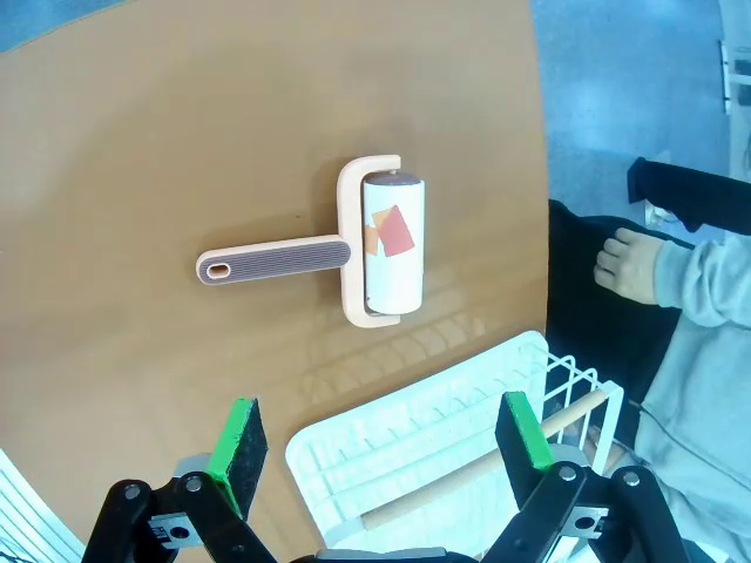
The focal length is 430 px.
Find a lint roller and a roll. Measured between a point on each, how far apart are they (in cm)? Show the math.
Lint roller: at (377, 246), depth ≈ 30.1 cm
Roll: at (392, 194), depth ≈ 28.2 cm
Difference in the image plane ≈ 3.6 cm
Depth difference = 30.1 - 28.2 = 1.9 cm
Total distance = sqrt(difference in the image plane^2 + depth difference^2) = sqrt(3.6^2 + 1.9^2) = 4.1 cm
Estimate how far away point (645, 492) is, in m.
0.081
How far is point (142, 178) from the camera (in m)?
0.255
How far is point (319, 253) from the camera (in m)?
0.300
